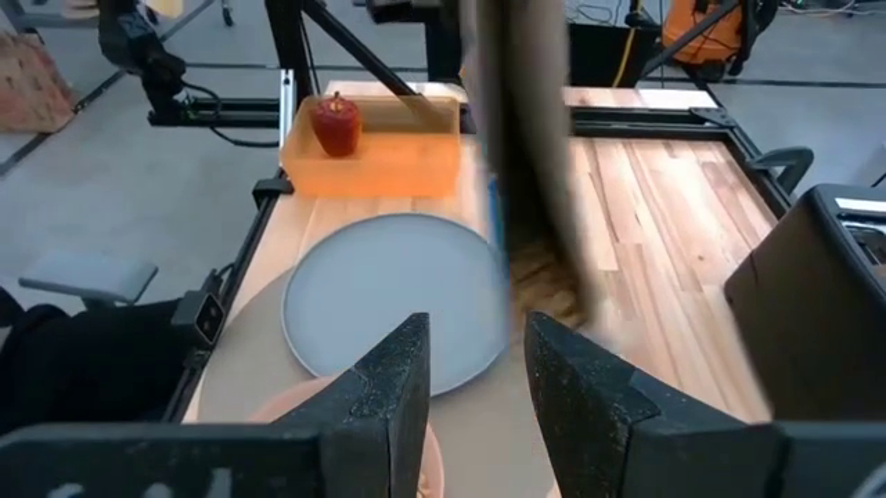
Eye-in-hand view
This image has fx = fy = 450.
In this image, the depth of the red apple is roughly 68.0 cm.
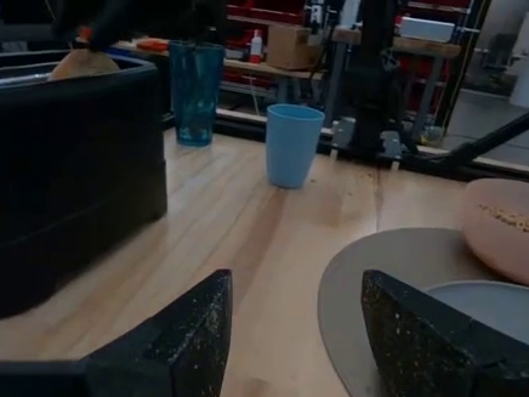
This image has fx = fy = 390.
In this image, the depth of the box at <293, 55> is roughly 232.4 cm.
